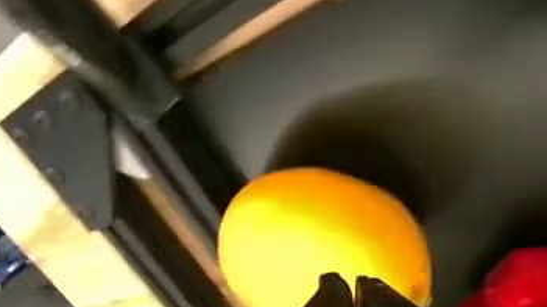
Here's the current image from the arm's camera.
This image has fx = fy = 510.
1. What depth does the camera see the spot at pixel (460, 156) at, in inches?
6.4 inches.
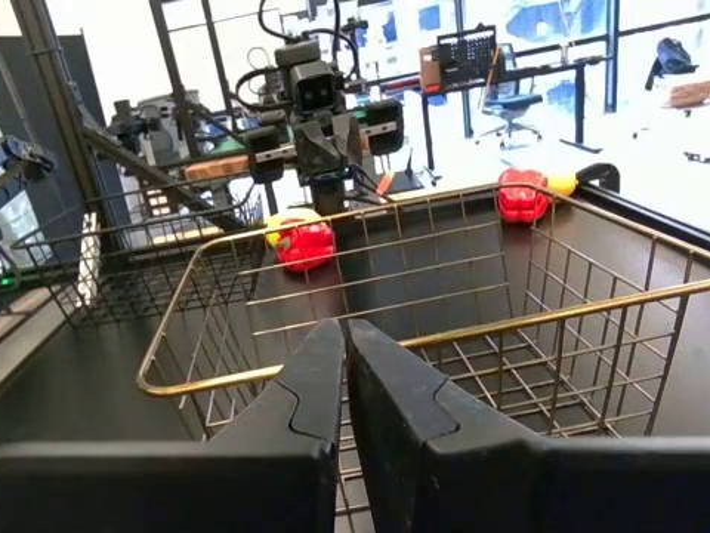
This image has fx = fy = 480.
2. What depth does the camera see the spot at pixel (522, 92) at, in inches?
138.5 inches.
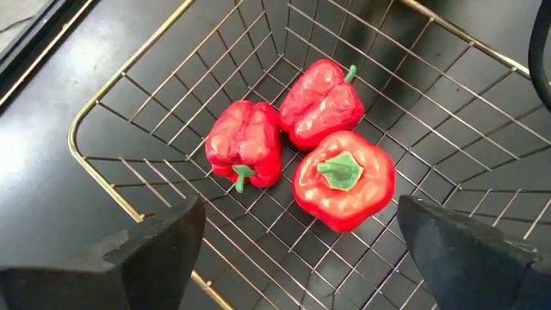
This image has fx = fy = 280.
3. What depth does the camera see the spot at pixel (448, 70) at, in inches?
11.8 inches.
